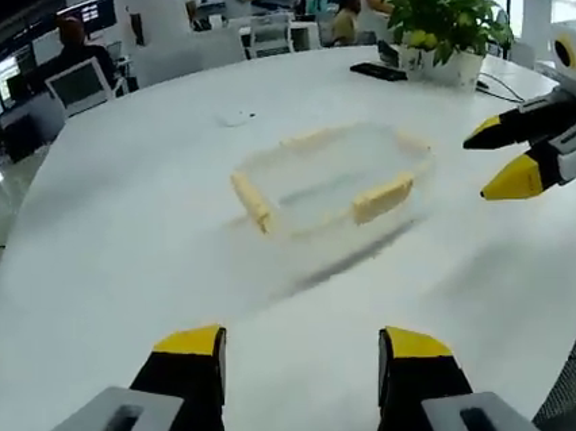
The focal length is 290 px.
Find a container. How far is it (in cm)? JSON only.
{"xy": [337, 188], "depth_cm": 33.5}
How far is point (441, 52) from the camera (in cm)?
62.3
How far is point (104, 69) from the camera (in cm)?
152.0
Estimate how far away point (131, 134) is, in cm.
52.4
